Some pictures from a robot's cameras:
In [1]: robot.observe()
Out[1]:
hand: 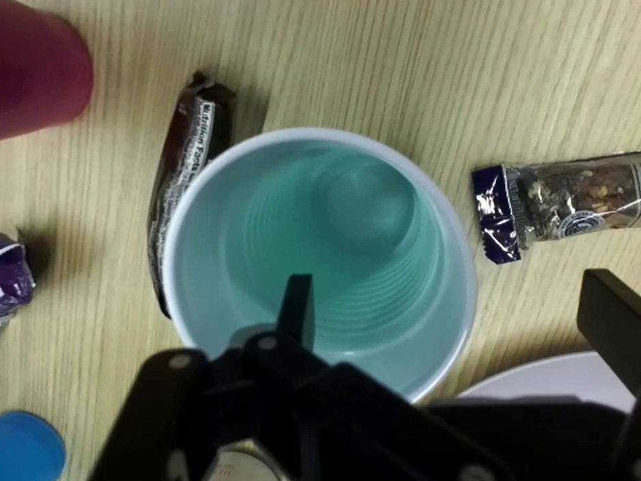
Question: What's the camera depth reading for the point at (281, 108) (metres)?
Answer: 0.255 m.

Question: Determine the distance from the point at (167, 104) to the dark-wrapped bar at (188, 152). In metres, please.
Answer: 0.042 m.

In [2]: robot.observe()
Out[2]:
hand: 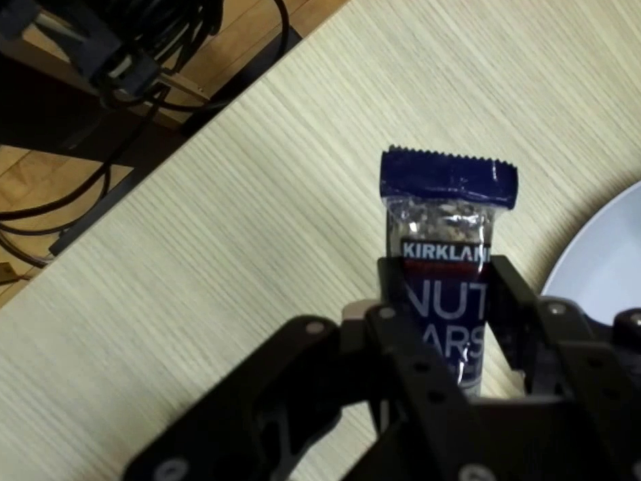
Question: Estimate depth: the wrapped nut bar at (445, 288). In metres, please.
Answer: 0.150 m.

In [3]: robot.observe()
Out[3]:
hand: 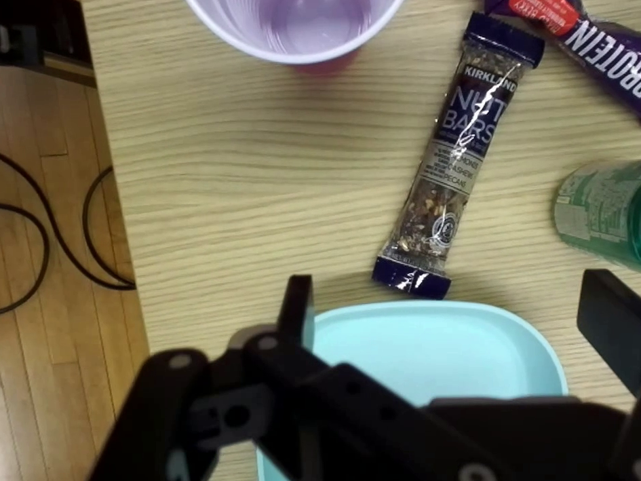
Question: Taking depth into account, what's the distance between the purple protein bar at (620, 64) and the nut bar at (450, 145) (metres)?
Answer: 0.104 m.

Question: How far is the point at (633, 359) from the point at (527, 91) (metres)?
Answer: 0.213 m.

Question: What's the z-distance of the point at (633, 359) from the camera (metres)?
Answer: 0.125 m.

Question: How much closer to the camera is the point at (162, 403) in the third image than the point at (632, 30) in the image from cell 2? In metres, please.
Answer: 0.199 m.

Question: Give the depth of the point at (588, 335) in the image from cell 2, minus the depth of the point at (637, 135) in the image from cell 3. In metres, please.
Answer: -0.184 m.

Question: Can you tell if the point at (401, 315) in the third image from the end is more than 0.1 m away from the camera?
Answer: Yes.

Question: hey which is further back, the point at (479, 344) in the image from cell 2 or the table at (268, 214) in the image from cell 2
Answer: The table at (268, 214) in the image from cell 2.

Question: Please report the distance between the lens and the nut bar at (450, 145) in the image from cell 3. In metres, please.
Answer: 0.277 m.

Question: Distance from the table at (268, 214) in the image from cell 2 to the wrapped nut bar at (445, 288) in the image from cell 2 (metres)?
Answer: 0.170 m.

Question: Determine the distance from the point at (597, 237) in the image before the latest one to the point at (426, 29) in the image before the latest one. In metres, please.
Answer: 0.165 m.

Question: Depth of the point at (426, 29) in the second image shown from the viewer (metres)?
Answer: 0.297 m.

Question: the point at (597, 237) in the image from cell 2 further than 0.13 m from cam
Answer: Yes.

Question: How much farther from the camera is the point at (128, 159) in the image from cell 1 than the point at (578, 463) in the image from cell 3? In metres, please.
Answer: 0.199 m.

